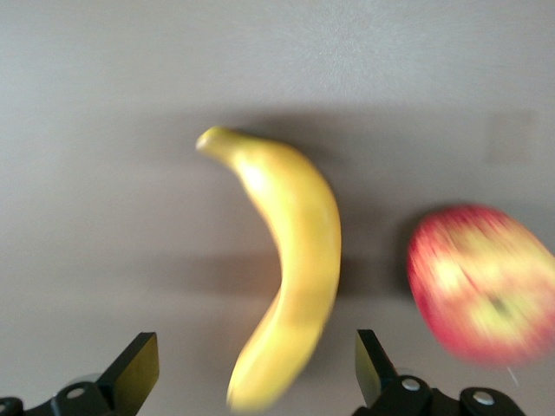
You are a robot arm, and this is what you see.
Locate the banana with one point. If something is missing from the image, reply null. (x=295, y=233)
Can you see an apple? Yes.
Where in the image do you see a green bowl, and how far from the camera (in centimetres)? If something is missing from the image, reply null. null
